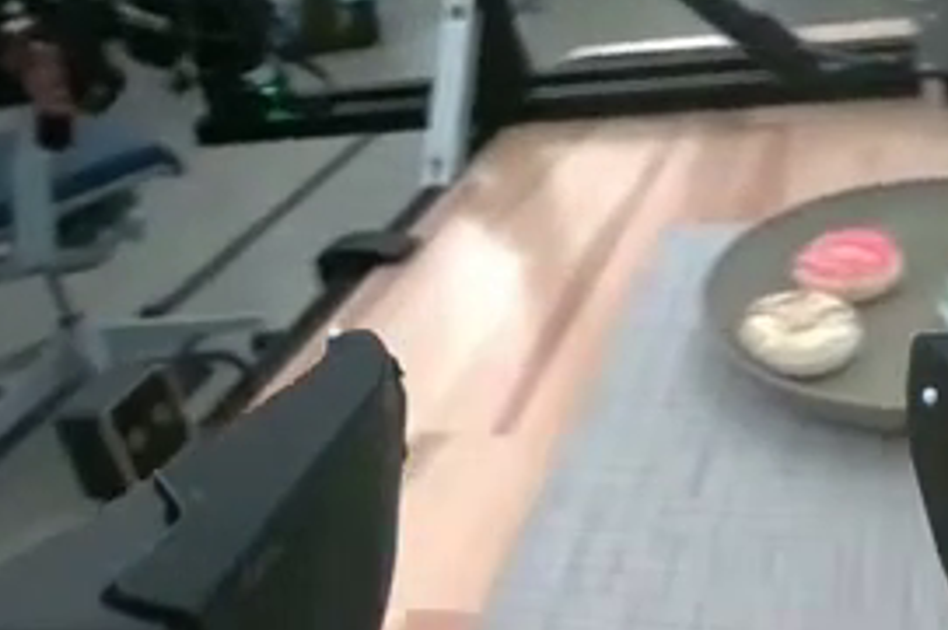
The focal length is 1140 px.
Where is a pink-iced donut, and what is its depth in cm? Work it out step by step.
Pixel: (851, 260)
Endpoints: (795, 266), (900, 266)
Size in pixels = 900 - 795 = 105 px
Real size ~ 4.7 cm
Distance = focal length * real size / size in pixels = 1140 * 4.7 / 105 = 51.0 cm
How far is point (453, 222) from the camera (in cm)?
70.8
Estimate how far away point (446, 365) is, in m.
0.547
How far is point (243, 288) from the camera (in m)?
2.626
